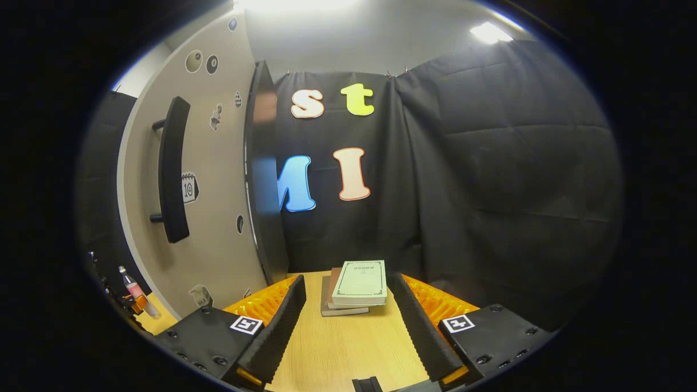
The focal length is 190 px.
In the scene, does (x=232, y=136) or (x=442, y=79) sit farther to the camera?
(x=442, y=79)

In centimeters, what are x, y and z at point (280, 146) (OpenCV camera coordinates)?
(-32.7, -27.3, 81.3)

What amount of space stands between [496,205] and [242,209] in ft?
2.738

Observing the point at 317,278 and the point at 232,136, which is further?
the point at 317,278

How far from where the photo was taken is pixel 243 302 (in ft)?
0.282

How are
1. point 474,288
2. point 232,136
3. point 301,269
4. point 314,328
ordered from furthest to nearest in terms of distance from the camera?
1. point 301,269
2. point 474,288
3. point 314,328
4. point 232,136

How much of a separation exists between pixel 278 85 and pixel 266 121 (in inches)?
22.51

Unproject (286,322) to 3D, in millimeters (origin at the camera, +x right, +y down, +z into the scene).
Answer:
(-39, 89, 83)

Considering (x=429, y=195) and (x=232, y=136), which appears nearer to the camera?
(x=232, y=136)

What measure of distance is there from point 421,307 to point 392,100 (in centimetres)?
112.8

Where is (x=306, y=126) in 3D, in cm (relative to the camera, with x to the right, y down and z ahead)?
(-20.9, -40.0, 84.8)

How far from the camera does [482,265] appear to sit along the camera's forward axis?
0.592 meters

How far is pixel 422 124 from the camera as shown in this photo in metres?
0.812

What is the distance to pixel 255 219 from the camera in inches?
15.01

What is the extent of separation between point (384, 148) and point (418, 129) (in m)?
0.213

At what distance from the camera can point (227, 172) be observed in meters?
0.283

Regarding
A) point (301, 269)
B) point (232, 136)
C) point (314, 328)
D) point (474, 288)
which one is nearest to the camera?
point (232, 136)

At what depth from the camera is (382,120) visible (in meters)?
0.928

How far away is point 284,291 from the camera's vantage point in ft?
0.382

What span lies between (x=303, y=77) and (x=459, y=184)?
107.8 cm

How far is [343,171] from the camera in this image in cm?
88.1

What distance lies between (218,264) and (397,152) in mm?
906

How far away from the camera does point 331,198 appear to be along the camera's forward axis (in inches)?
34.23
